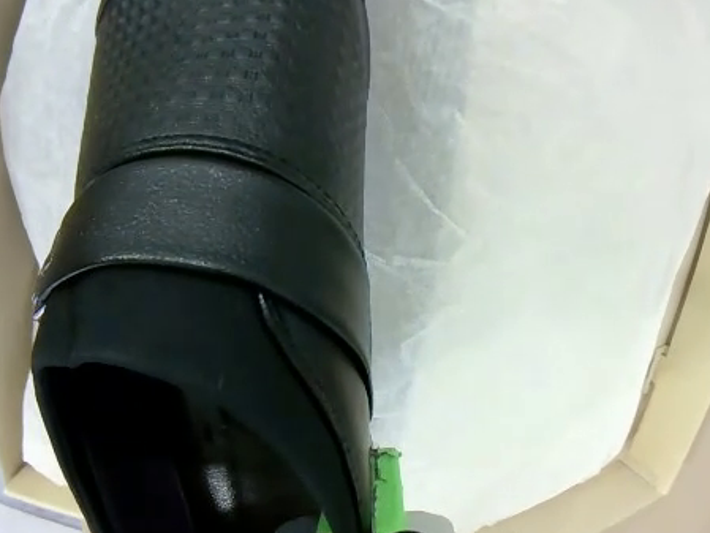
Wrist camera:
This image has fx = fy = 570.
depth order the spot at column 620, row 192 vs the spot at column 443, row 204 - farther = spot at column 620, row 192
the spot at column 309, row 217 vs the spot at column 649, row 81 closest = spot at column 309, row 217
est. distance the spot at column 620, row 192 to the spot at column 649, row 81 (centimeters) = 5.2
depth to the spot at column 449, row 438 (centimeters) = 23.6
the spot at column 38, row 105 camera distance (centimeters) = 21.4
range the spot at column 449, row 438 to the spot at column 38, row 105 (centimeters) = 22.8
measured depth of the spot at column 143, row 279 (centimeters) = 8.6
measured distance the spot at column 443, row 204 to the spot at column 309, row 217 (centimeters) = 10.0
